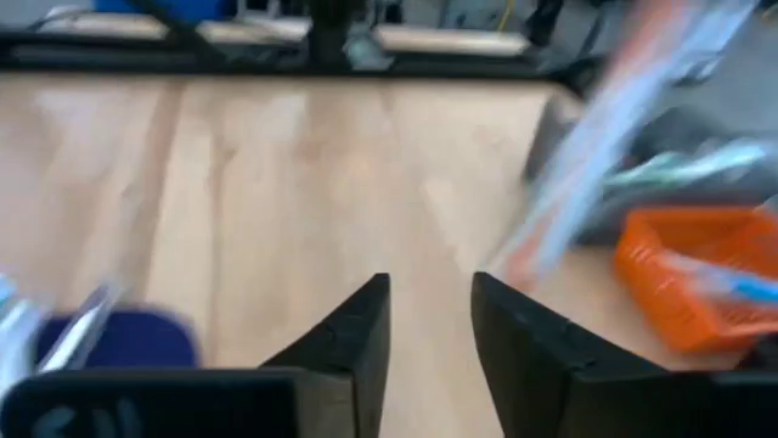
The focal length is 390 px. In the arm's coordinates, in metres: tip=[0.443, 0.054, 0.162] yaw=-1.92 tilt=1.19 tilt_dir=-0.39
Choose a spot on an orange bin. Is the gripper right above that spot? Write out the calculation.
Orange bin: pixel (725, 236)
Where the gripper would land: below the picture
Offset right in the picture: about 0.318 m
Offset up in the picture: about 0.193 m
Picture right, in the arm's axes = (cos(yaw), sin(yaw)) = (cos(-1.92), sin(-1.92)) = (-0.342, -0.940)
Picture up, in the arm's axes = (-sin(yaw), cos(yaw)) = (0.940, -0.342)
Move = offset right * picture right + offset up * picture up = 0.318 * (-0.342, -0.940) + 0.193 * (0.940, -0.342) = (0.073, -0.365) m
Target = tip + move = (0.443, 0.054) + (0.073, -0.365) = (0.516, -0.311) m
Distance to move = sqrt(0.073^2 + (-0.365)^2) = 0.372 m
Lined up (within 0.02 m)? 0.372 >= 0.02, so no
